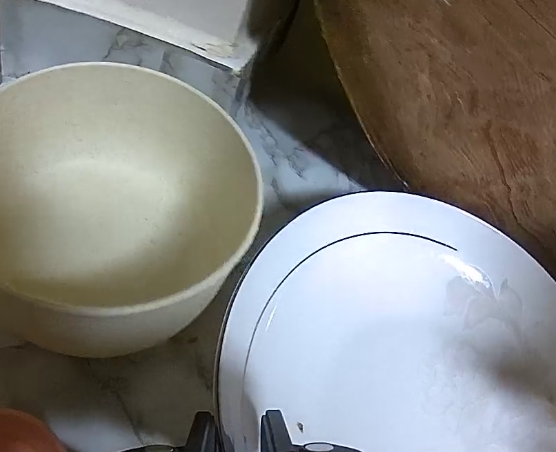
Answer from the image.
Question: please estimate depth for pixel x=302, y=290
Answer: roughly 20.0 centimetres

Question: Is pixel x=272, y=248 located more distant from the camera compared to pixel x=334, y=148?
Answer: no

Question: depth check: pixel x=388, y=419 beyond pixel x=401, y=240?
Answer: no

